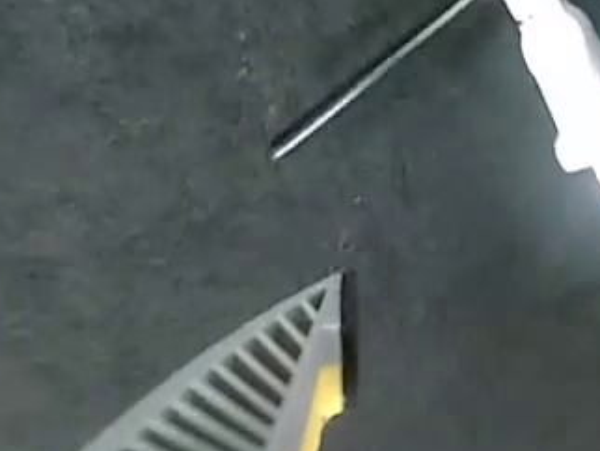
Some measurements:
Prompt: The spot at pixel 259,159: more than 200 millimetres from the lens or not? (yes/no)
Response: No

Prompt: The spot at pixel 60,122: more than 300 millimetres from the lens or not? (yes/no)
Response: No

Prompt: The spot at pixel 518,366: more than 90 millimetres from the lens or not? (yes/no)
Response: Yes

